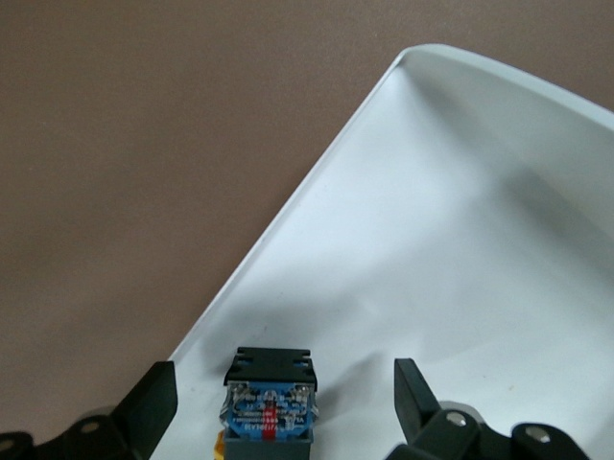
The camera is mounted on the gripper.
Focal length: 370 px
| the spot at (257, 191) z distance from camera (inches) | 9.1 |
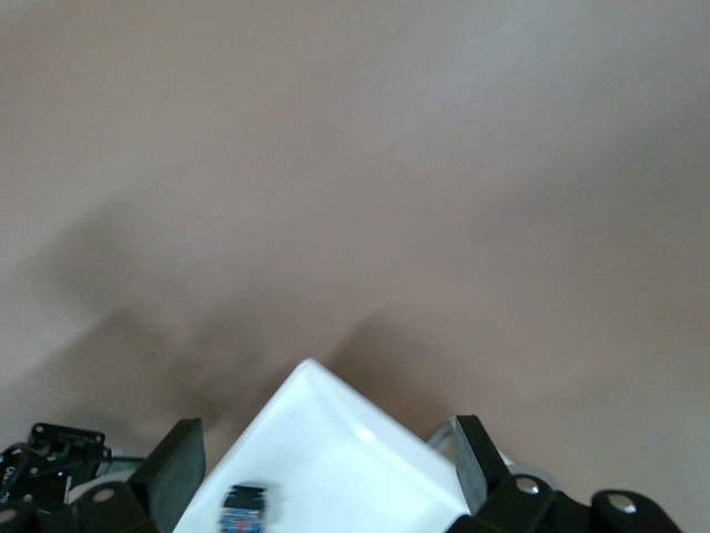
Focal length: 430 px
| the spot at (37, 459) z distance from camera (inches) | 13.4 |
